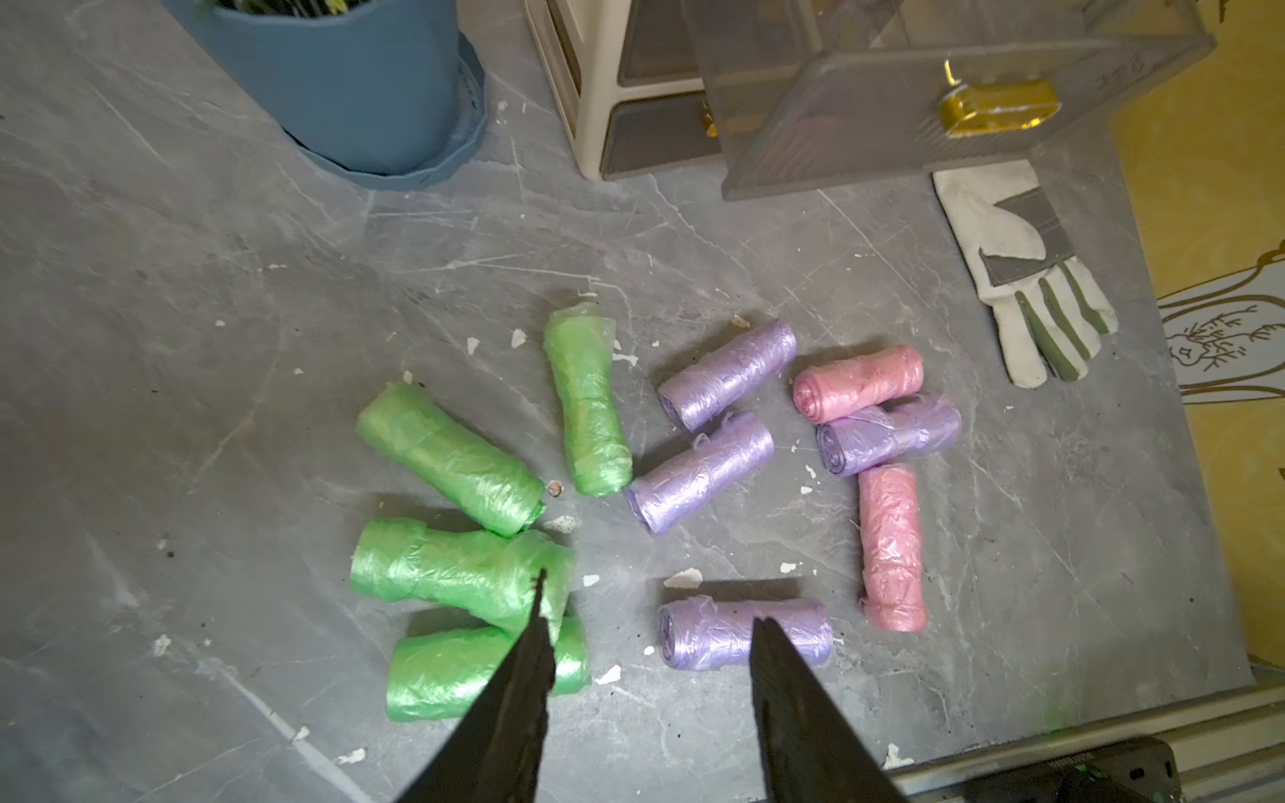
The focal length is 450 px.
camera depth of the pink roll at (836, 389) (meters) = 0.317
object width the stored lilac roll at (733, 369) (meters) = 0.034
breadth of the pink roll at (836, 389) (meters) = 0.035
